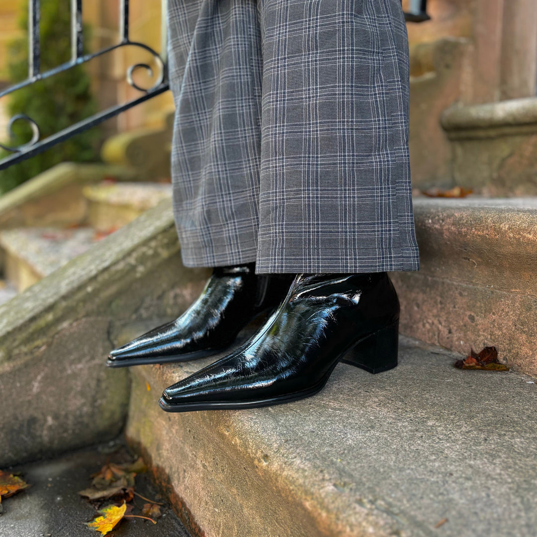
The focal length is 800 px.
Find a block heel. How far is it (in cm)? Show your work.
Location: (376, 350)
Endpoints: (353, 365), (398, 335)
Size in the image = sqrt((398 - 353)^2 + (365 - 335)^2) = 54 px
Physical size: about 5.7 cm
Depth = focal length * physical size / size in the image = 800 * 5.7 / 54 = 84.4 cm
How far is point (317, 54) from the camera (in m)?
0.78
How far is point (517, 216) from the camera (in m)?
0.82
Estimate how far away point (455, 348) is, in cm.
90.0
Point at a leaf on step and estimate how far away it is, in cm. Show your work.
Location: (114, 481)
Endpoints: (81, 495), (145, 466)
Size in the image = sqrt((145 - 81)^2 + (495 - 466)^2) = 70 px
Physical size: about 8.3 cm
Depth = focal length * physical size / size in the image = 800 * 8.3 / 70 = 94.9 cm
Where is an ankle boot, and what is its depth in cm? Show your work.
Location: (301, 346)
Endpoints: (167, 410), (396, 296)
Size in the image = sqrt((396 - 167)^2 + (410 - 296)^2) = 256 px
Physical size: about 25.2 cm
Depth = focal length * physical size / size in the image = 800 * 25.2 / 256 = 78.8 cm
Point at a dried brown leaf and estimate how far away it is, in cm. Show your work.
Location: (482, 361)
Endpoints: (455, 362), (507, 366)
Size in the image = sqrt((507 - 455)^2 + (366 - 362)^2) = 52 px
Physical size: about 5.6 cm
Depth = focal length * physical size / size in the image = 800 * 5.6 / 52 = 86.2 cm
